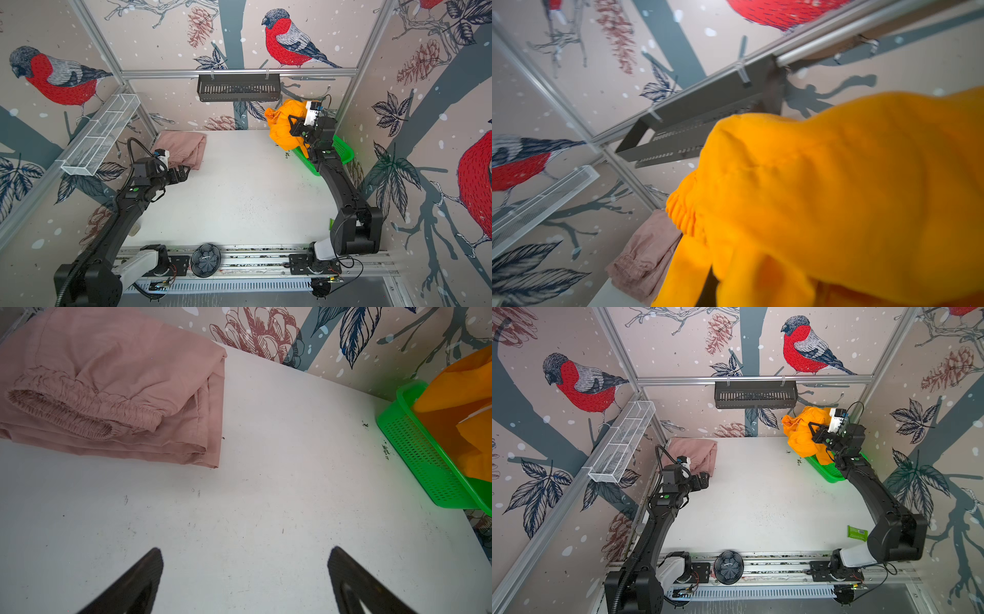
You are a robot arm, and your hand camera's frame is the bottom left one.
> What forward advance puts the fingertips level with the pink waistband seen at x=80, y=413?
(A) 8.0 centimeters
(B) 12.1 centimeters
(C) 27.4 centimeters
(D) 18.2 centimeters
D
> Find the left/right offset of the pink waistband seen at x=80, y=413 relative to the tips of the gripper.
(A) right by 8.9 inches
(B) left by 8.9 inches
B
